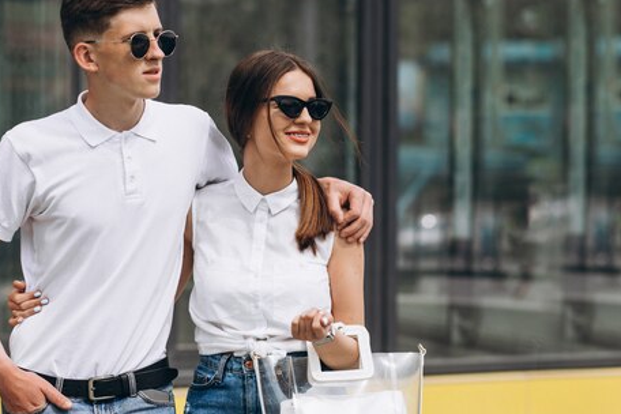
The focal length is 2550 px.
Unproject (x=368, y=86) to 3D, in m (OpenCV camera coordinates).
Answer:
(0.28, -0.58, 12.30)

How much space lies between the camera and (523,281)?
530 inches

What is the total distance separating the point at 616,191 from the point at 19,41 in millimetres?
4861

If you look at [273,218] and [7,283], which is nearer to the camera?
[273,218]

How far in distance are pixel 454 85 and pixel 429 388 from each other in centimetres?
195

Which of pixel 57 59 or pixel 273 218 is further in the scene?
pixel 57 59

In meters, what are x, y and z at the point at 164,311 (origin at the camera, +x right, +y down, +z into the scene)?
(-0.31, 0.22, 5.35)

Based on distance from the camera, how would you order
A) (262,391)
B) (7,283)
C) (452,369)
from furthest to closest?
(452,369), (7,283), (262,391)

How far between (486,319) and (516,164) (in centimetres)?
87

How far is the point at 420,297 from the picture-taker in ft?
42.8

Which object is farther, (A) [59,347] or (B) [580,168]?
(B) [580,168]

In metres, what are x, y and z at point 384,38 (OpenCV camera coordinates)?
(0.36, -0.81, 12.33)

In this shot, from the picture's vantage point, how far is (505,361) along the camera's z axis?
12584 millimetres

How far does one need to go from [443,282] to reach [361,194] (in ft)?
25.2

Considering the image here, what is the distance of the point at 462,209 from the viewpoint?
1338 cm

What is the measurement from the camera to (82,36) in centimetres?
528

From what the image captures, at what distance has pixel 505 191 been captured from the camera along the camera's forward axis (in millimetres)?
13514

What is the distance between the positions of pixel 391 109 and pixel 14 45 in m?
3.02

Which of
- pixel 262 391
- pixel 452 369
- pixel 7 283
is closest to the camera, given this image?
pixel 262 391

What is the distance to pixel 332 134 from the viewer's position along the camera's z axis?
41.4 ft

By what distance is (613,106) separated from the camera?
1368 centimetres

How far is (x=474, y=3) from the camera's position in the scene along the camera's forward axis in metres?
13.1

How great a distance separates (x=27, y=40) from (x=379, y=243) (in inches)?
115
